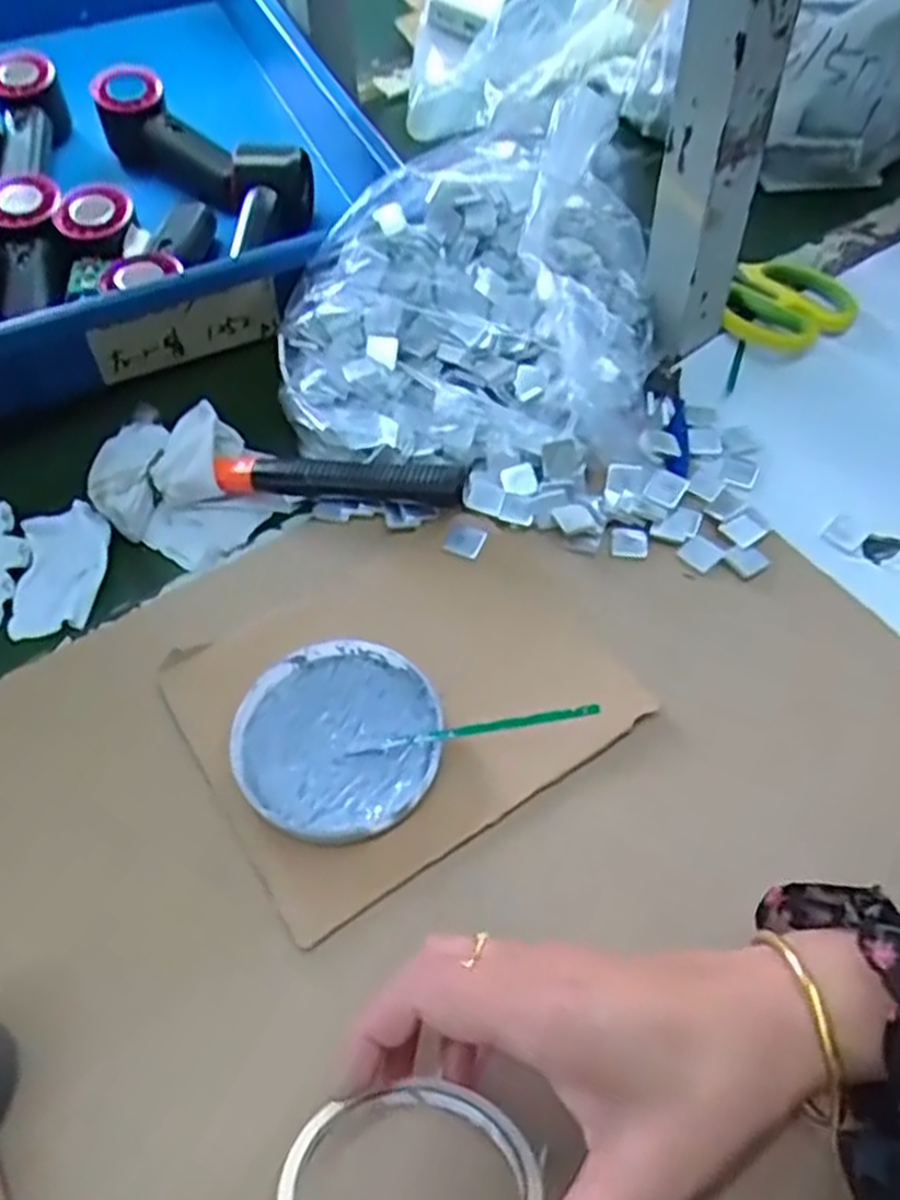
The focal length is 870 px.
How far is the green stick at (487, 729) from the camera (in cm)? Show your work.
Endpoints: (345, 752), (600, 708)
True span ≈ 12.2 cm
Span in pixels = √((600 − 345)² + (752 − 708)²) = 259 px
Depth = focal length × true span / span in pixels = 870 × 12.2 / 259 = 41.0 cm
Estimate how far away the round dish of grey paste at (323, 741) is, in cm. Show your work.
Endpoints: (229, 743), (442, 745)
True span ≈ 10.5 cm
Span in pixels = √((442 − 229)² + (745 − 743)²) = 213 px
Depth = focal length × true span / span in pixels = 870 × 10.5 / 213 = 42.9 cm
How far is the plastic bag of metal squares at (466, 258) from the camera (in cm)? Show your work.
Endpoints: (570, 86), (570, 475)
True span ≈ 25.2 cm
Span in pixels = 475 − 86 = 389 px
Depth = focal length × true span / span in pixels = 870 × 25.2 / 389 = 56.4 cm
